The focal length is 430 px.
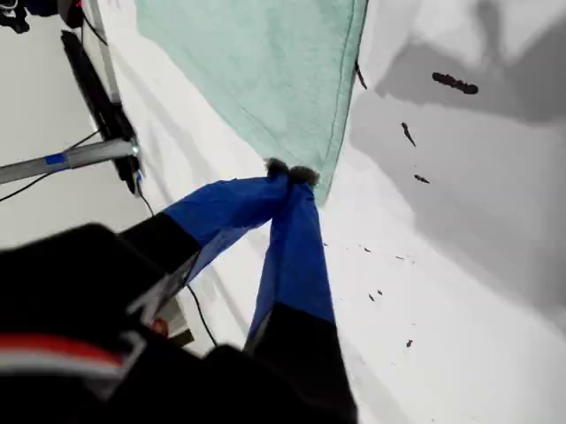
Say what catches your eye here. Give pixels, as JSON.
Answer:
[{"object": "tshirt", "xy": [266, 71]}]

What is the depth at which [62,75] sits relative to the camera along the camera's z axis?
85.2 centimetres

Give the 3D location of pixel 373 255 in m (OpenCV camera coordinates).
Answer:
(0.041, 0.019, 0.190)

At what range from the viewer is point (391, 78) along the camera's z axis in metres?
0.150

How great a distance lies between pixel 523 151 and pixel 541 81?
0.063ft

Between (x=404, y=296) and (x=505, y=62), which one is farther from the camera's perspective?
(x=404, y=296)

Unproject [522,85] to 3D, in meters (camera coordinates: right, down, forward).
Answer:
(0.063, -0.033, 0.114)

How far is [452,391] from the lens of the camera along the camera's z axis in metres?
0.177

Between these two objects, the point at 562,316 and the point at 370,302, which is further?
the point at 370,302

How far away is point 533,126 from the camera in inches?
4.55

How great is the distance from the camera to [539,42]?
0.107 metres

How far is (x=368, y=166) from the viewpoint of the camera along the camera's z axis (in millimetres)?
174

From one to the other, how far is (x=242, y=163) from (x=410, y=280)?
0.142 metres

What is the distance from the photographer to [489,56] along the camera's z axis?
11.9 centimetres

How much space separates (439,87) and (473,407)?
123mm

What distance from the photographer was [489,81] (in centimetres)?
12.2

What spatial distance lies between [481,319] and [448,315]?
1.4 cm

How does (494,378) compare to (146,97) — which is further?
(146,97)
